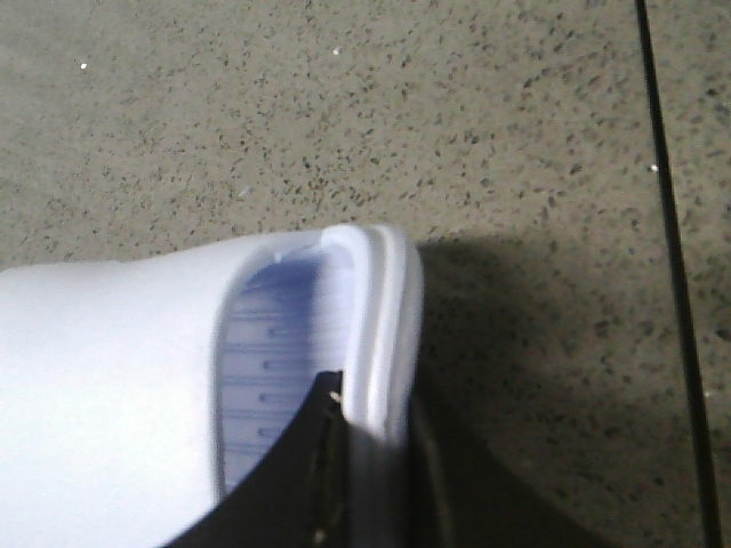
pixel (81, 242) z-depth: 29.4cm
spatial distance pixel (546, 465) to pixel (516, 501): 7.4cm
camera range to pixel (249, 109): 24.7cm
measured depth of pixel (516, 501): 6.9cm
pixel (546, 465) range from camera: 13.6cm
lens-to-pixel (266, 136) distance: 23.5cm
